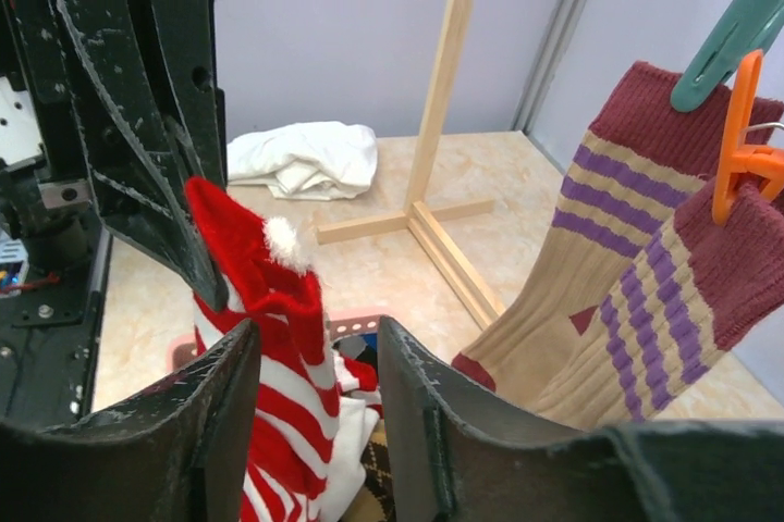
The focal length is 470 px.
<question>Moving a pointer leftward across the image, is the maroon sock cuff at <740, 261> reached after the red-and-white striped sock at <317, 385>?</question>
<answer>no</answer>
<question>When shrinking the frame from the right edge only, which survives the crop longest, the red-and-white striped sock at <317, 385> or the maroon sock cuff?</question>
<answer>the red-and-white striped sock</answer>
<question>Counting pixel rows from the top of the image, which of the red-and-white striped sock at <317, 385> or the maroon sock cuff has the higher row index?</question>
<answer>the red-and-white striped sock</answer>
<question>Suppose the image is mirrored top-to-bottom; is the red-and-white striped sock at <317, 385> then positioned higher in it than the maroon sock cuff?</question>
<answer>yes</answer>
